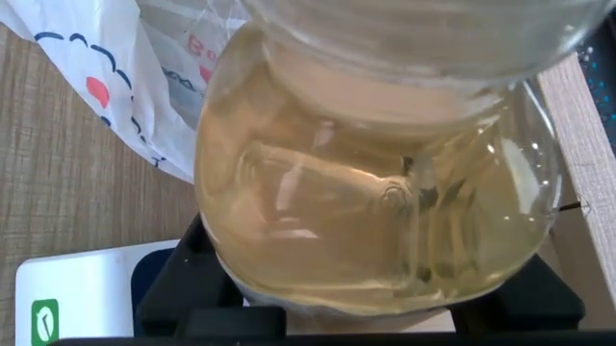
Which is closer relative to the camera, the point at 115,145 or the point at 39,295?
the point at 39,295

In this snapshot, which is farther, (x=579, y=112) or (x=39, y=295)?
(x=579, y=112)

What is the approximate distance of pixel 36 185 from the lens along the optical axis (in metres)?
0.16

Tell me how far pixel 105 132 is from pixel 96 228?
57 mm

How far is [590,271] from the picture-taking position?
214mm

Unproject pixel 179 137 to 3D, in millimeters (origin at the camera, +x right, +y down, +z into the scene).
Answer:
(-77, -21, 188)

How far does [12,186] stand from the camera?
0.15 meters

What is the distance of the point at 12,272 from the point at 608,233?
0.34 m

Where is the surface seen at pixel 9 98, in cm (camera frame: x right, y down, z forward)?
(-14.7, -3.6, 15.2)

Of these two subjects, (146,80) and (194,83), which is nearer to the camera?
(146,80)

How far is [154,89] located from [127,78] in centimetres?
2.2

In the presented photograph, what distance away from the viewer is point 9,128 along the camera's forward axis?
0.15 meters

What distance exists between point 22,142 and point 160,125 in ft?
0.21

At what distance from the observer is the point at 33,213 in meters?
0.15

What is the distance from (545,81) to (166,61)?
0.944 feet

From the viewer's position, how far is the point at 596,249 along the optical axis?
0.681 feet

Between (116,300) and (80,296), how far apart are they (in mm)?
14

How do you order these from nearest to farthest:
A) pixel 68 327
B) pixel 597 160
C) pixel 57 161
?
pixel 68 327, pixel 57 161, pixel 597 160

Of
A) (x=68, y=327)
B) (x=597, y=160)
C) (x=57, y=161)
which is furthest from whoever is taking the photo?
(x=597, y=160)

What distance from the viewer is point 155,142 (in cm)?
17.3

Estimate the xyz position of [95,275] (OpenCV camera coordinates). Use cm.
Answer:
(-8.3, 4.1, 12.2)

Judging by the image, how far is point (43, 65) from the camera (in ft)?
0.55

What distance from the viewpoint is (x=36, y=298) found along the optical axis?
0.424 feet
